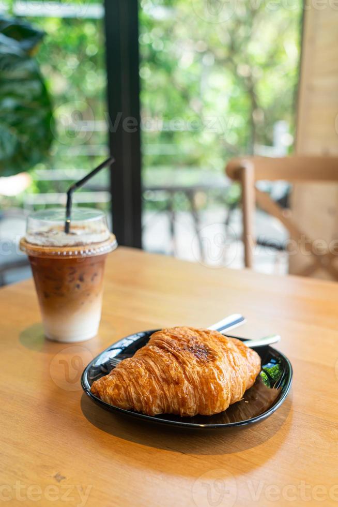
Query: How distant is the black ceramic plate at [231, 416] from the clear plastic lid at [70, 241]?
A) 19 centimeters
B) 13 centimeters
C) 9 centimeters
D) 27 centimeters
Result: D
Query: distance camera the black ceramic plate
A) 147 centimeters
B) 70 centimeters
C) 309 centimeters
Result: B
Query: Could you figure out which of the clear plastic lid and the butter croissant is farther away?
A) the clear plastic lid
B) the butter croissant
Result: A
